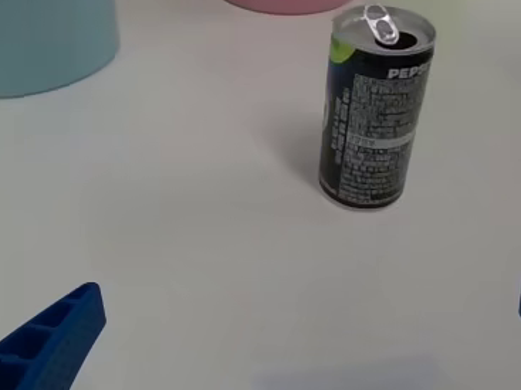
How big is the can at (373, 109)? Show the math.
Physical size ≈ 11.3 cm
Opposite edges: (361, 209), (387, 6)
Size in the image = √((387 - 361)² + (209 - 6)²) = 205 px
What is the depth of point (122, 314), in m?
0.258
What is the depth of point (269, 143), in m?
0.366
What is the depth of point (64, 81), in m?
0.399
